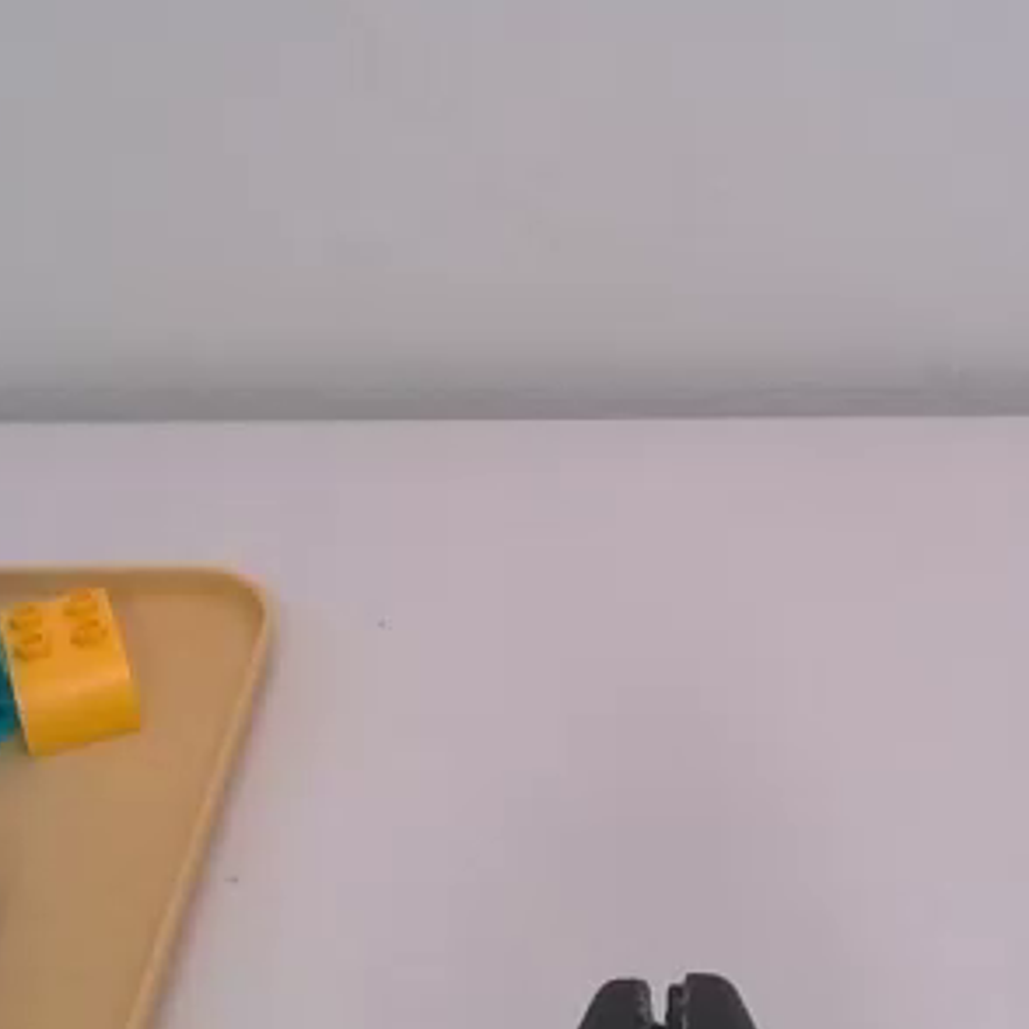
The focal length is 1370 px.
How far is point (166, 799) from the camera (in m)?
0.366
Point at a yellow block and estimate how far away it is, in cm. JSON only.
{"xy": [68, 673], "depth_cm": 38.6}
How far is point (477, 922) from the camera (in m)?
0.338
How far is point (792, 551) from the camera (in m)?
0.478
